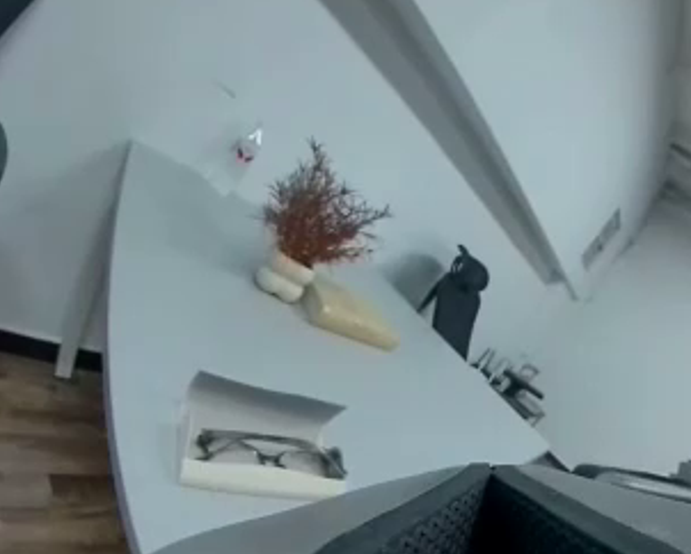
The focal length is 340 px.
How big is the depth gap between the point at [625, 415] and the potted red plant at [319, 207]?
Something like 161 cm.

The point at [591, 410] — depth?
247 cm or so.

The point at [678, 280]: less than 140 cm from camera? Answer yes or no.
No

